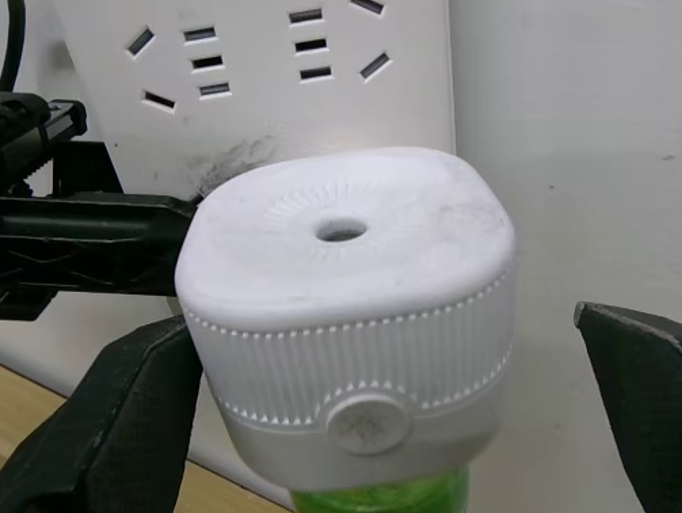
How far off is the spot at pixel <143, 2> from whoever took this picture?
Answer:
about 4.5 in
Would you say the spot at pixel <281, 406> sits under 7 in away from the camera? Answer yes or no.
Answer:
yes
distance from camera to the spot at pixel <659, 390>?
Answer:
about 2.9 in
How far is the spot at pixel <281, 406> to the spot at pixel <143, 2>?
Answer:
about 3.6 in
Give me the range from the camera to the spot at pixel <138, 231>.
Answer:
about 4.6 in
Need the camera-distance difference: the spot at pixel <136, 228> minus the spot at pixel <232, 327>.
Answer:
about 1.7 in
